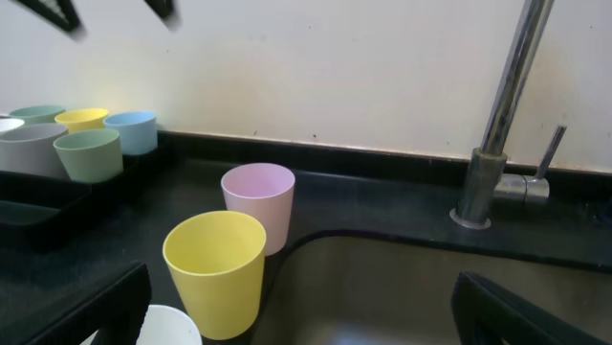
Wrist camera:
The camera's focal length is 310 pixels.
**Question:** In top-left-origin pixel coordinates, is the y of the yellow cup at (215, 243) minus the y of the faucet at (490, 183) positive or negative?
**Answer:** Positive.

**Question:** Looking from the camera, on which side of the faucet at (490, 183) would you find the yellow cup at (215, 243), left or right?
**Answer:** Left.

**Question:** For someone being photographed and looking back at this camera, is the black tray at (36, 195) on their right or left?
**Answer:** Right.

**Question:** Pushing the black tray at (36, 195) from its right side in the image, would it travel toward the edge or the middle of the photo?
**Answer:** The edge.

**Question:** Working rightmost-first in the camera view, which should be grasped before the other, the faucet at (490, 183) or the yellow cup at (215, 243)?
**Answer:** The faucet.

